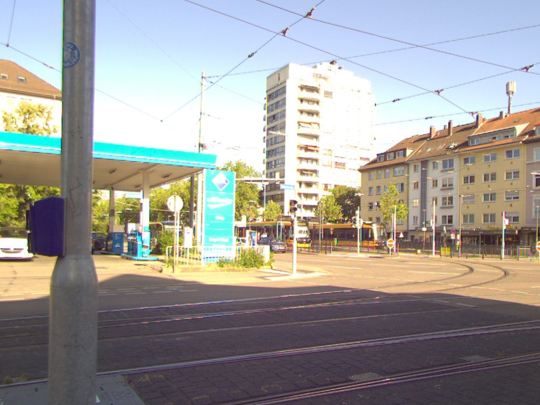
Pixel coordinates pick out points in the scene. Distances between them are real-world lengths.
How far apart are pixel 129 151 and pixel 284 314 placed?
1640cm

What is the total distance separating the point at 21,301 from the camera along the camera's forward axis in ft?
31.9

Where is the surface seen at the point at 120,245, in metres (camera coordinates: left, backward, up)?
(9.78, -31.91, -2.72)

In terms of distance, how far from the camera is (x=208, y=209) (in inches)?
781

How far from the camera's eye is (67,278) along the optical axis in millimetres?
14739

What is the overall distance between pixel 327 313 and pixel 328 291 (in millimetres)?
3265

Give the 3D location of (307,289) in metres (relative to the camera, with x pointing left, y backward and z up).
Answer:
(-0.93, -11.73, -2.07)

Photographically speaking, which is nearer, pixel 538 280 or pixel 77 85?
pixel 77 85

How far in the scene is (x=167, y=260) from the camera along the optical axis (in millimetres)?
17846

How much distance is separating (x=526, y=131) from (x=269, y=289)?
6227cm

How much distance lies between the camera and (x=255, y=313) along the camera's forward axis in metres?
8.03

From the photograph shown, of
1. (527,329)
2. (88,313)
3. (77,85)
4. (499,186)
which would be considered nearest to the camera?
(77,85)

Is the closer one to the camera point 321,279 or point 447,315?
point 447,315

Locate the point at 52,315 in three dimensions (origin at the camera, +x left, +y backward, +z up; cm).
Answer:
(355, -790, -177)

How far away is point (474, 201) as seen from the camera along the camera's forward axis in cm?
6918

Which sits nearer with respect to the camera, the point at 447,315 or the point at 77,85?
the point at 77,85

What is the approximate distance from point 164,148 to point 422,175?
62160 millimetres

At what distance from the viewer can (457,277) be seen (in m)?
15.8

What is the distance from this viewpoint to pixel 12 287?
43.0ft

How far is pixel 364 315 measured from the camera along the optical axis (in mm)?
8070

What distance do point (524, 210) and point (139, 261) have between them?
56547mm

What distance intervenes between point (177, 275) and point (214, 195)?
15.7ft

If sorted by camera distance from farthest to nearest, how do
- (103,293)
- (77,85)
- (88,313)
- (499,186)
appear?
(499,186) > (103,293) > (88,313) > (77,85)
